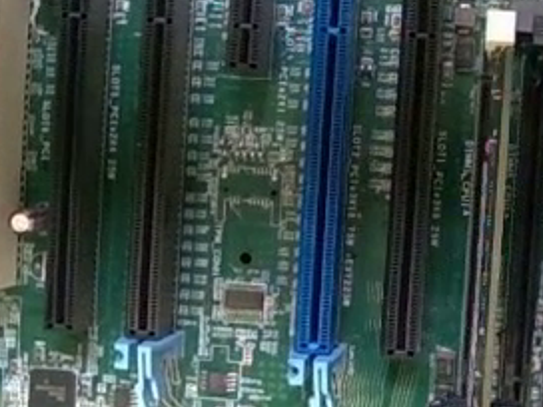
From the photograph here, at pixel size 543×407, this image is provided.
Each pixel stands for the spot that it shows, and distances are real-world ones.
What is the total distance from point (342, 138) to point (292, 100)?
0.72 inches

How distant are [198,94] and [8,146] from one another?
47 millimetres

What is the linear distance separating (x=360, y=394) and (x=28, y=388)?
0.275 ft

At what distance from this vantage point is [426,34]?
0.180m

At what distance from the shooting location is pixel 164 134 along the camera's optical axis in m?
0.194

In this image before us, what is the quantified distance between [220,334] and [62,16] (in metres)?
0.085

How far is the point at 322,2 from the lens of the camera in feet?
0.603

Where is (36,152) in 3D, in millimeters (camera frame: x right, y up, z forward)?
(-57, 13, 208)

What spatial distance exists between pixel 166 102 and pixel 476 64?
2.93 inches

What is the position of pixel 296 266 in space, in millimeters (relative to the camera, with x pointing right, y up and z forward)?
(7, -15, 196)

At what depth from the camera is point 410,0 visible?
18.0 cm

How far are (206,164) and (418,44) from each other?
60mm

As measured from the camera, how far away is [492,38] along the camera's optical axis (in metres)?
0.167

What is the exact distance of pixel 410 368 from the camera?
0.625 ft

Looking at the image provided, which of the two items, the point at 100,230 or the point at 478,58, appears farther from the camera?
the point at 100,230

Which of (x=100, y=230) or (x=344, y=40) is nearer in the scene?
(x=344, y=40)

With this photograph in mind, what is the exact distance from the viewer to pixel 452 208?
187 mm

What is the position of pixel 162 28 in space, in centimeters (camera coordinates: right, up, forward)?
(-2.5, 4.1, 19.3)

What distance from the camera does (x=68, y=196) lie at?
19.8 centimetres

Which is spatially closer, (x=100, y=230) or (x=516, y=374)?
(x=516, y=374)

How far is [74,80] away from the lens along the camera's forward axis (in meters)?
0.197
